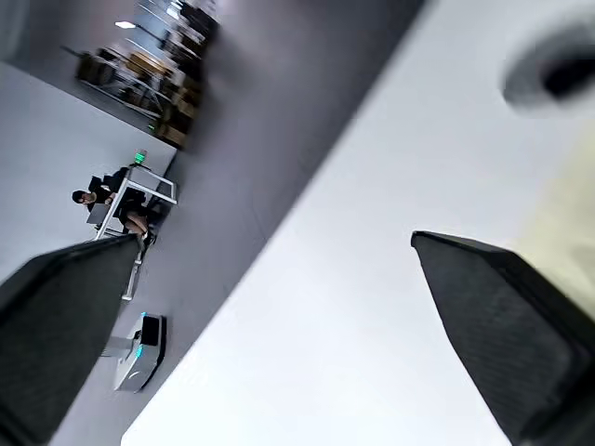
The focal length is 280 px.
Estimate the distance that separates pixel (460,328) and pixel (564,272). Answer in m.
roughly 0.123m
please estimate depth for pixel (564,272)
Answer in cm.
roughly 14.8cm
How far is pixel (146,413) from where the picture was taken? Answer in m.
roughly 0.595m
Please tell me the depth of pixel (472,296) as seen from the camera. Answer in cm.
roughly 6.7cm
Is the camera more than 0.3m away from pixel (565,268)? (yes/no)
no
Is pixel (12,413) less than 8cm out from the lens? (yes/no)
yes
